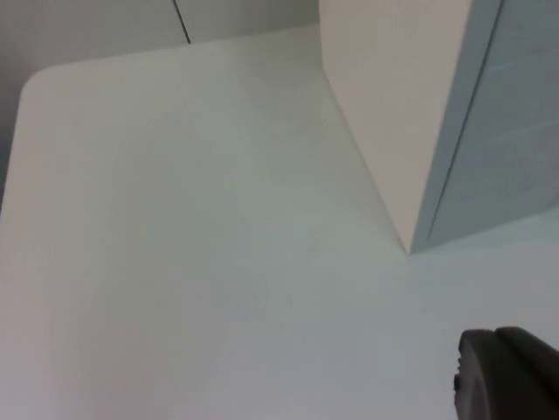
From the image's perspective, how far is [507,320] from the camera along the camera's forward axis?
18.68 inches

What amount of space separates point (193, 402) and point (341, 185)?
0.255 meters

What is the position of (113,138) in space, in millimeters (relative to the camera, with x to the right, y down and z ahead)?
(-197, -94, 628)

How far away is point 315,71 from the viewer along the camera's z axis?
64.2 centimetres

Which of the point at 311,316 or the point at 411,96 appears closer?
the point at 411,96

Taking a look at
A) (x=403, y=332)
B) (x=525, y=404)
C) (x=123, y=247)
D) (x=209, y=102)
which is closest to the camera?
(x=525, y=404)

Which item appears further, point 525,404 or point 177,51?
point 177,51

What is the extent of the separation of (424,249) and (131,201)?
0.311 m

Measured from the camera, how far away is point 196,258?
1.767ft

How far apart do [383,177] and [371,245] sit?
0.225ft

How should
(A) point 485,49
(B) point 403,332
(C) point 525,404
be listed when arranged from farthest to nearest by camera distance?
(B) point 403,332
(A) point 485,49
(C) point 525,404

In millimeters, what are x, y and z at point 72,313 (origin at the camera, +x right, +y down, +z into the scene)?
(-204, 91, 525)

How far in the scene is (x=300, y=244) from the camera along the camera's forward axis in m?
0.533

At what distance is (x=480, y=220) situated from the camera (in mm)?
483

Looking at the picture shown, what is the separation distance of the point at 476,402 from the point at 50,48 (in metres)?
0.702

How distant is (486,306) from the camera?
48.2 centimetres

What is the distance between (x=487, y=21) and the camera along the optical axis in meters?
0.252

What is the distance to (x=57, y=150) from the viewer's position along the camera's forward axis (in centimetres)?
62.9

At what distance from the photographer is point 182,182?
586 mm

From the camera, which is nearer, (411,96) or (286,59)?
(411,96)

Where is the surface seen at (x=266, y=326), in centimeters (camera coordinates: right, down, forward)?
(-1.5, 9.9, 49.6)

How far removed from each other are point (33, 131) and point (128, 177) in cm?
14.8

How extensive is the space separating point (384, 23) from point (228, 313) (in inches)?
11.38
